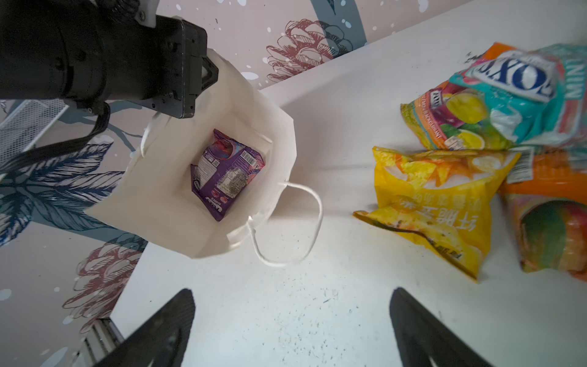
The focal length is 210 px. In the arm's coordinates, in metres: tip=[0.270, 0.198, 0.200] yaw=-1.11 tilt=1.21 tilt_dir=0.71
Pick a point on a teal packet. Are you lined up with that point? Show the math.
Teal packet: at (520, 95)
Where the gripper would land if lowered straight down: (389, 327)
Gap right in the image ≈ 0.174 m
Gap up in the image ≈ 0.148 m
Image right, in the arm's axes = (cos(yaw), sin(yaw)) = (cos(-1.11), sin(-1.11)) = (0.445, -0.896)
Image up, in the arm's axes = (-sin(yaw), cos(yaw)) = (0.896, 0.445)
Move = gap right × image right + gap up × image up = 0.174 × (0.445, -0.896) + 0.148 × (0.896, 0.445) = (0.210, -0.090) m
New position = tip + move = (0.270, 0.198) + (0.210, -0.090) = (0.480, 0.108) m
Length of the move = √(0.210² + (-0.090)²) = 0.228 m
Lined up (within 0.02 m)? 0.228 ≥ 0.02, so no
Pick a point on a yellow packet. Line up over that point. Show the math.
Yellow packet: at (434, 196)
Where the gripper would land if lowered straight down: (389, 327)
Gap right in the image ≈ 0.083 m
Gap up in the image ≈ 0.096 m
Image right, in the arm's axes = (cos(yaw), sin(yaw)) = (cos(-1.11), sin(-1.11)) = (0.445, -0.896)
Image up, in the arm's axes = (-sin(yaw), cos(yaw)) = (0.896, 0.445)
Move = gap right × image right + gap up × image up = 0.083 × (0.445, -0.896) + 0.096 × (0.896, 0.445) = (0.123, -0.032) m
New position = tip + move = (0.270, 0.198) + (0.123, -0.032) = (0.393, 0.166) m
Length of the move = √(0.123² + (-0.032)²) = 0.127 m
Lined up before the move (within 0.02 m)? 0.127 ≥ 0.02, so no
